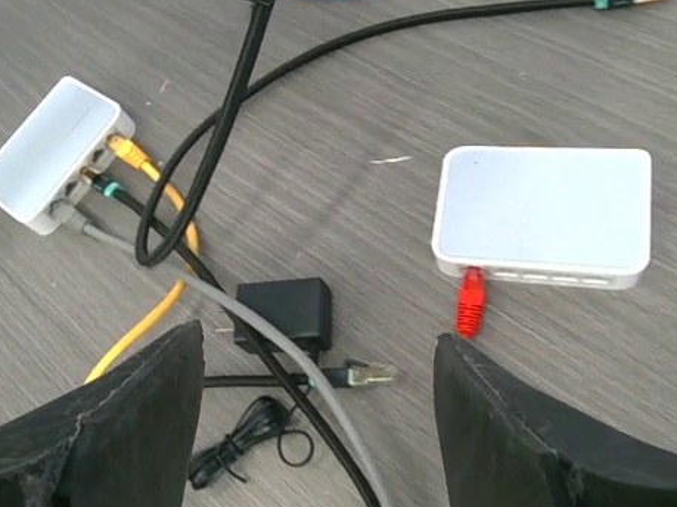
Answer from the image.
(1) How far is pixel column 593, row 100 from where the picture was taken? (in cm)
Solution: It's roughly 37.2 cm from the lens.
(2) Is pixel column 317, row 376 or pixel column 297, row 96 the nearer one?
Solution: Pixel column 317, row 376, it seems.
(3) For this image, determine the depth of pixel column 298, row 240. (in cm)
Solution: About 38.3 cm.
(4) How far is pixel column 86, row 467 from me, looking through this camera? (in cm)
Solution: Depth: 7.8 cm.
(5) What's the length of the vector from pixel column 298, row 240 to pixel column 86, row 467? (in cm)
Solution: Around 30.6 cm, point to point.
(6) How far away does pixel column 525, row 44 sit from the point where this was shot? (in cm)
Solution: 39.9 cm or so.
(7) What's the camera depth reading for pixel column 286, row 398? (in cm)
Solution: Depth: 34.3 cm.
